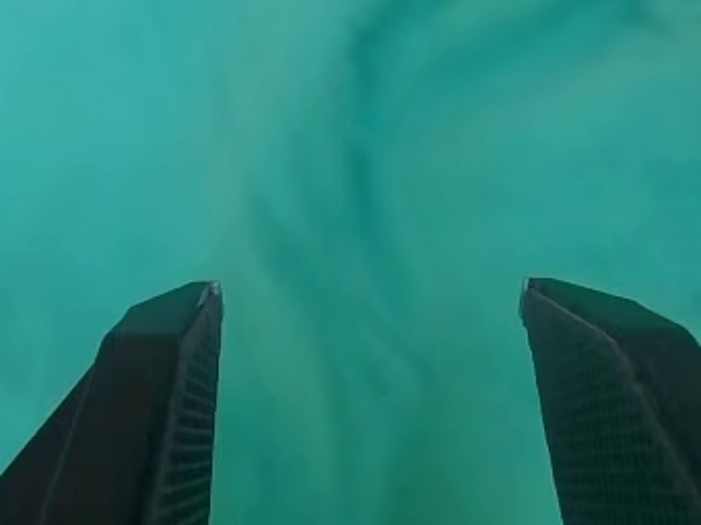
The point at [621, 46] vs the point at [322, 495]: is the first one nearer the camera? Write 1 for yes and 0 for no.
0

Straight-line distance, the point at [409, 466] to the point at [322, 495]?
It comes to 16 mm.

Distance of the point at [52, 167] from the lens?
I'd estimate 189 mm.

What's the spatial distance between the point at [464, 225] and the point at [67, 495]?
Estimated: 120 mm.

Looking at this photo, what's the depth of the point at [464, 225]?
Around 172 mm.

